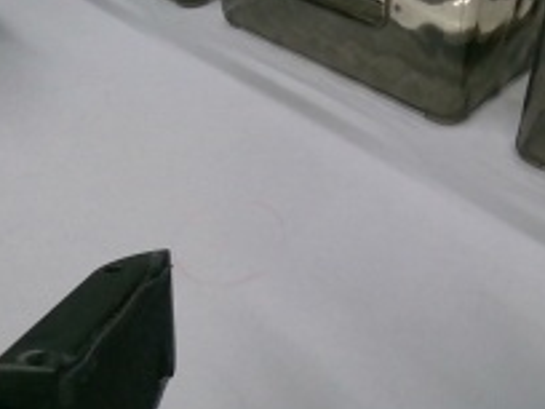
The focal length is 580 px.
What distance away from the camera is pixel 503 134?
220 mm

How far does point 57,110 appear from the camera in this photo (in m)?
0.272

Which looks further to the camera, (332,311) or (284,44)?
(284,44)

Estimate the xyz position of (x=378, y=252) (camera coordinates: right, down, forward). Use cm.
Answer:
(3.5, 1.6, 18.7)

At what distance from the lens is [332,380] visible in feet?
0.516

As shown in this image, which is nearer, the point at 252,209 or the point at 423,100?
the point at 252,209

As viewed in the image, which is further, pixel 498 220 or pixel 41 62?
pixel 41 62

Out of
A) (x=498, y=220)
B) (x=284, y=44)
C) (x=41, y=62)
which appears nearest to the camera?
(x=498, y=220)

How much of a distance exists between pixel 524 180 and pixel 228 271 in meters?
0.109

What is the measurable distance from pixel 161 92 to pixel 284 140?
2.74 inches

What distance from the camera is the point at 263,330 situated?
173 mm

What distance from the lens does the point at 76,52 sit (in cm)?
30.8

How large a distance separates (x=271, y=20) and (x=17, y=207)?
0.139 m

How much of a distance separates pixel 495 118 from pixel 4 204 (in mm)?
194

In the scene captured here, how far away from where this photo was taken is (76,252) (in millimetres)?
207

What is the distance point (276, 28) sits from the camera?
0.278 meters

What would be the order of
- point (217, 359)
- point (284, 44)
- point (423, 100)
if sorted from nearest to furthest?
point (217, 359) < point (423, 100) < point (284, 44)

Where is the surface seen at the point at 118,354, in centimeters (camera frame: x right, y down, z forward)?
(-1.9, 1.9, 7.5)

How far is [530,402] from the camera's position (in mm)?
144

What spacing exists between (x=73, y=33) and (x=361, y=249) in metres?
0.217

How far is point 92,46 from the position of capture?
12.22 inches

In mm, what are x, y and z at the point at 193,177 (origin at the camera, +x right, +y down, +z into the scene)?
(-29, -10, 226)

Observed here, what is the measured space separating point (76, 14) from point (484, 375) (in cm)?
29.2
